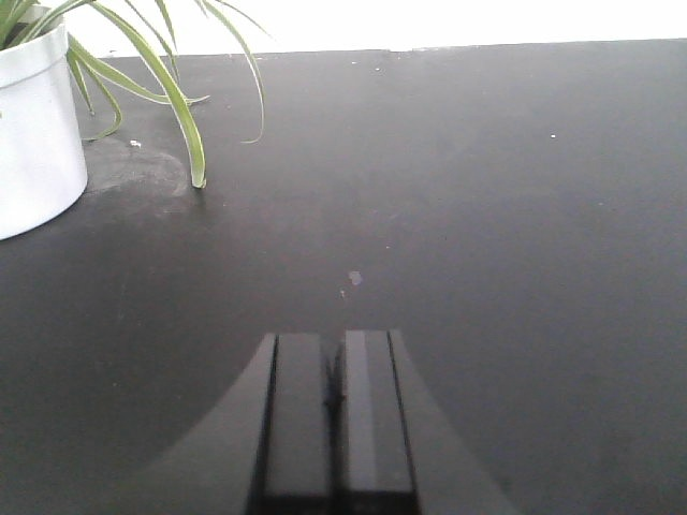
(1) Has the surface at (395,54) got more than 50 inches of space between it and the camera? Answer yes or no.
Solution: no
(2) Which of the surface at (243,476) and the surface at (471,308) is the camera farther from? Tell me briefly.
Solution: The farther one is the surface at (471,308).
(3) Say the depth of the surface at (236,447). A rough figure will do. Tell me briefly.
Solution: Around 3 inches.
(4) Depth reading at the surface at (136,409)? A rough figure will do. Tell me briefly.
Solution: About 10 inches from the camera.
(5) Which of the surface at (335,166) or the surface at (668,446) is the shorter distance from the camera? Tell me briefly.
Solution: That's the surface at (668,446).
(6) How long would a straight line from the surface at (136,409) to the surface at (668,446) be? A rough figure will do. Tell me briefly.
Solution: It's about 10 inches.
